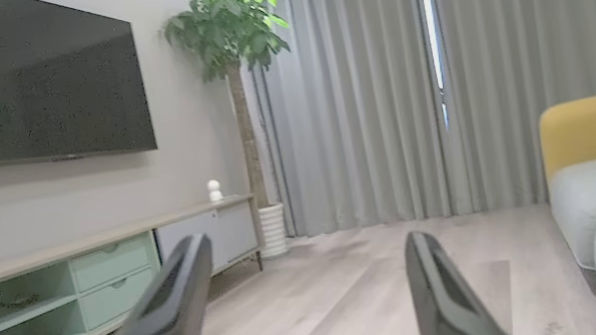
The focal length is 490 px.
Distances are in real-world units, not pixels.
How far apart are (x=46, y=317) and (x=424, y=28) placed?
3071mm

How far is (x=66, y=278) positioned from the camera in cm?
181.6

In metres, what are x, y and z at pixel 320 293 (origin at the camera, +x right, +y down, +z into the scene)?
(0.111, 0.619, 2.364)

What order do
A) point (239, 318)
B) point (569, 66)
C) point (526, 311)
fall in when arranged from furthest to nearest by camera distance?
point (569, 66) → point (239, 318) → point (526, 311)

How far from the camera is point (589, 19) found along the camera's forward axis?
3.260 m

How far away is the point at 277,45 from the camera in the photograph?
3.346 m

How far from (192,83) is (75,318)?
192.0cm

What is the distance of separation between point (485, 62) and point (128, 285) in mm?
2810

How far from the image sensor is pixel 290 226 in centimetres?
418.3

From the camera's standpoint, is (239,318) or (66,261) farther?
(239,318)

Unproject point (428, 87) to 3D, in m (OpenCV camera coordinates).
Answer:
(0.969, -0.586, 3.683)

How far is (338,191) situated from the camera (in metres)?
4.001

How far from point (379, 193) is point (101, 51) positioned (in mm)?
2255

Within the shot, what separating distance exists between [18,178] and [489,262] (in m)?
2.139

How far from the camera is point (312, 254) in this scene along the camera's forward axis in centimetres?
325.4

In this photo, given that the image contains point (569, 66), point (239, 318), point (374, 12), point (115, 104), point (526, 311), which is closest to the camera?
point (526, 311)

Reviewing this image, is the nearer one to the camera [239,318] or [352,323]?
[352,323]

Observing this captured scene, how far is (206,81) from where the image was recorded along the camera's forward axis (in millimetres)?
3534

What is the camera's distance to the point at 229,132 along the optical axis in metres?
3.677

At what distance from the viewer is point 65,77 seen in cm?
230.9

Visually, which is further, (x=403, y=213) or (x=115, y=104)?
(x=403, y=213)

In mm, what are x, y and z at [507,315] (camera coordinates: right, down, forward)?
(718, 506, 1624)

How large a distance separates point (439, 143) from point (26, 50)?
2721 mm
